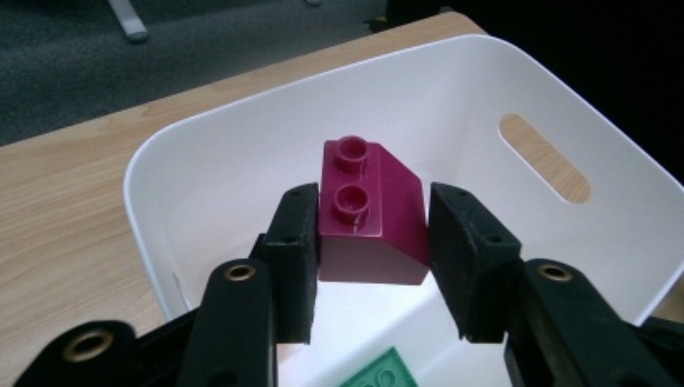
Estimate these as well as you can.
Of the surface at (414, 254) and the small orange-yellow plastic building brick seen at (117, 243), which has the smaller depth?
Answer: Not in frame.
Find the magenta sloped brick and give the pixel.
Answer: (369, 214)
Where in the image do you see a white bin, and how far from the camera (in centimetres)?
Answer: (519, 85), 25.8 centimetres
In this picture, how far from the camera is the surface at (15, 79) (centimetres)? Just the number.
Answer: 109.5
